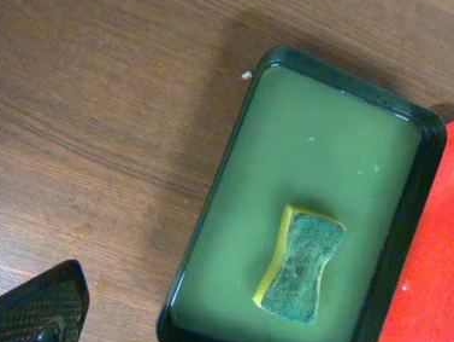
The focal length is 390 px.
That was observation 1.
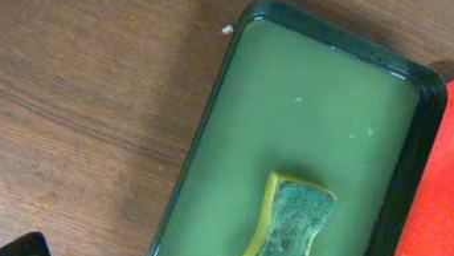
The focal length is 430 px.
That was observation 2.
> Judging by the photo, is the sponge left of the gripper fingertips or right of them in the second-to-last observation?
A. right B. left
A
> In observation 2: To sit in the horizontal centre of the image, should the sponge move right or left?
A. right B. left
B
